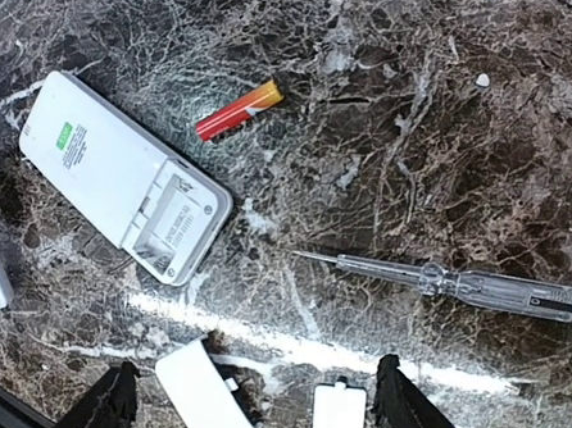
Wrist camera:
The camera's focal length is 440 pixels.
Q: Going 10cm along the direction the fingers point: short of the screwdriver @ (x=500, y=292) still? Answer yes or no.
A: no
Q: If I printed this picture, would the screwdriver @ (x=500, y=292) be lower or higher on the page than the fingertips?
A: higher
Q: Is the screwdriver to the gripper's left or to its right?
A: right
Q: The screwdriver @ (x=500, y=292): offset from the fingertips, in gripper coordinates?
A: 9.6cm right, 2.1cm down, 5.2cm forward
